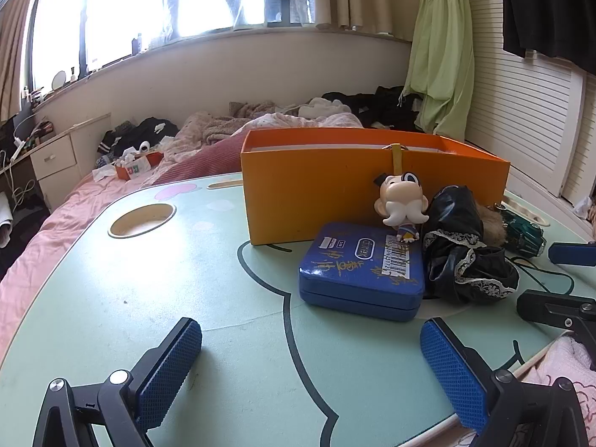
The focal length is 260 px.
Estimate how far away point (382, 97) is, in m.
1.13
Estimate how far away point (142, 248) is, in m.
0.18
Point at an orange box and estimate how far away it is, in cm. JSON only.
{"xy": [304, 179], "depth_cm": 16.6}
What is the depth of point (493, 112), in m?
0.74
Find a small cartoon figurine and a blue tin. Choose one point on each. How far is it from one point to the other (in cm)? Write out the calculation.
Small cartoon figurine: pixel (401, 202), depth ≈ 13.7 cm
Blue tin: pixel (356, 269), depth ≈ 12.6 cm
Gap across the image ≈ 4.5 cm
Depth gap = 13.7 - 12.6 = 1.1 cm
Total distance = √(gap across the image² + depth gap²) = √(4.5² + 1.1²) = 4.6 cm
